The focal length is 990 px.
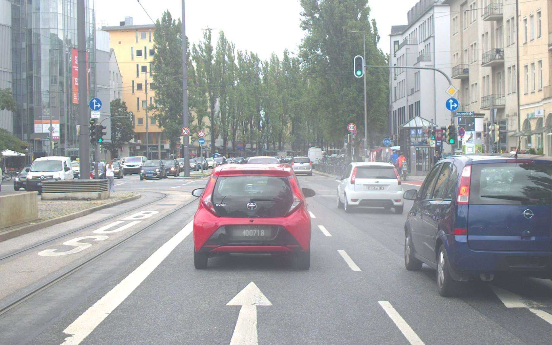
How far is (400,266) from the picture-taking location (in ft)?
47.2

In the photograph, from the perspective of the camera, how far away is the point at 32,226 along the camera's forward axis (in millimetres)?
20655

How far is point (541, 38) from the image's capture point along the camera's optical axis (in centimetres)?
7525

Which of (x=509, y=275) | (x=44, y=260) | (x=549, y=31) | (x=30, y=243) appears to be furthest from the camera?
(x=549, y=31)

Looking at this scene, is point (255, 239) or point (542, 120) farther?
point (542, 120)

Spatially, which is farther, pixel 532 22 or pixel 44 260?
pixel 532 22

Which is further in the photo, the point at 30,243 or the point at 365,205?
the point at 365,205

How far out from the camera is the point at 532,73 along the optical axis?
78.1m

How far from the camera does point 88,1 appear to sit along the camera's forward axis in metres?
40.3

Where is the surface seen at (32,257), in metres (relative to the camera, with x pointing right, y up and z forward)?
(-3.75, -1.36, 15.31)

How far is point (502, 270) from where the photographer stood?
32.9 ft

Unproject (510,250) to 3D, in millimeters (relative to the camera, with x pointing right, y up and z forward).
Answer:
(2405, -826, 10018)

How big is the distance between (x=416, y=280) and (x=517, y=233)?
2904mm

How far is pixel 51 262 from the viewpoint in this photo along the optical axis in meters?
14.5

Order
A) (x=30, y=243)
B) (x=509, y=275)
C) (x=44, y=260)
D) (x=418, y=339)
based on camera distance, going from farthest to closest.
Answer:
(x=30, y=243)
(x=44, y=260)
(x=509, y=275)
(x=418, y=339)

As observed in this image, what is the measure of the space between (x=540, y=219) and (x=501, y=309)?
39.8 inches

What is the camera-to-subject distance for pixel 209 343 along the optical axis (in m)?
8.16

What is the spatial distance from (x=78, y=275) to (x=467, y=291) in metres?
5.27

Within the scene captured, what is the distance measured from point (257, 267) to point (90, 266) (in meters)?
2.35

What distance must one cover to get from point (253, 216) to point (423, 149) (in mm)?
58581

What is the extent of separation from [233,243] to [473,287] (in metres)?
3.60

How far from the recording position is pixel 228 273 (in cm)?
1328

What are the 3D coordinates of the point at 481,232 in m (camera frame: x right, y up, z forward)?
(2.12, -0.64, 10.10)
